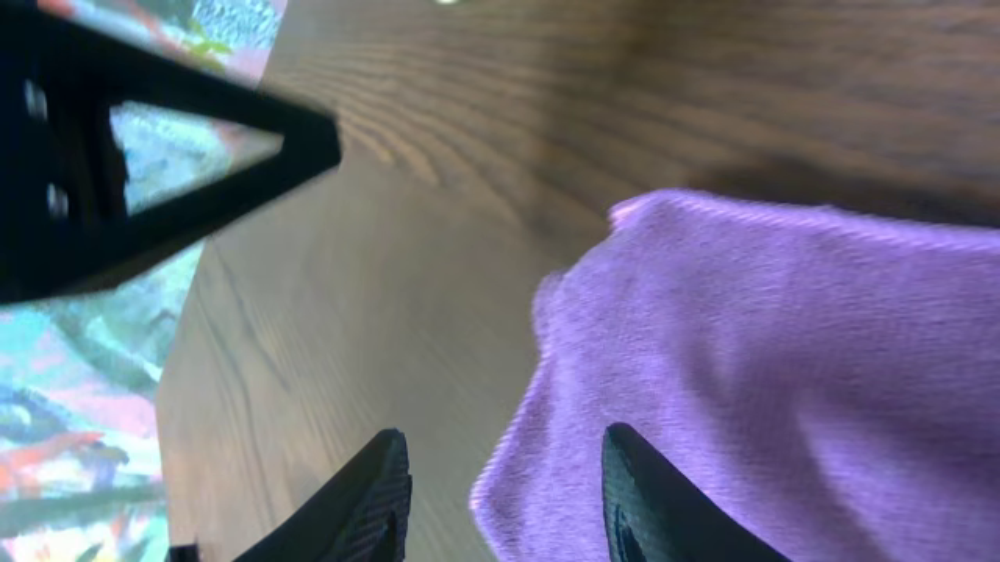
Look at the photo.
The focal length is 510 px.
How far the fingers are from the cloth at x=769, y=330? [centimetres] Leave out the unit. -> 7.0
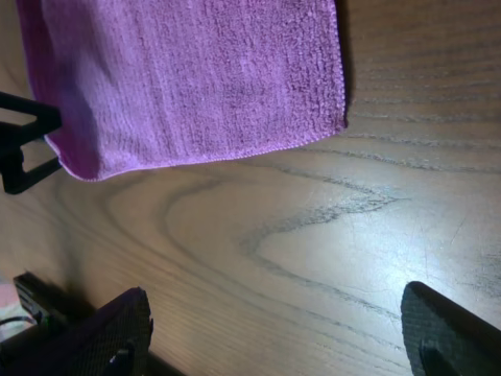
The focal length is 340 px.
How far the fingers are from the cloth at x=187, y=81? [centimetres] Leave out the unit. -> 16.7
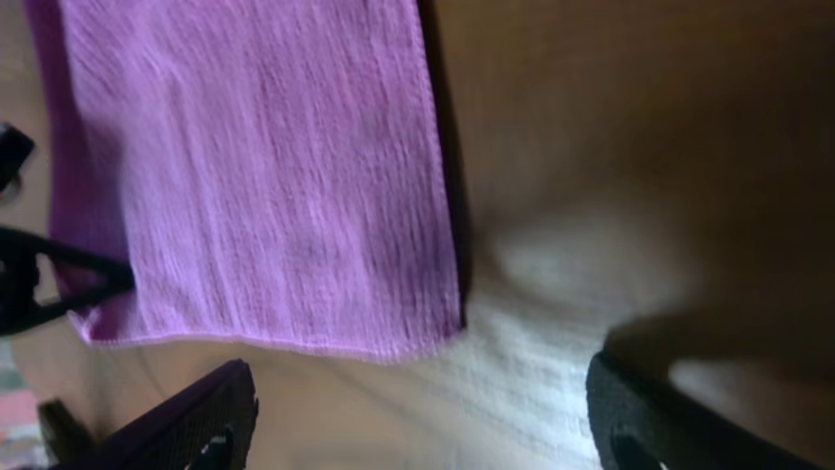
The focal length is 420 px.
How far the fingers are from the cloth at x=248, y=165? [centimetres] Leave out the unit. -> 11.5
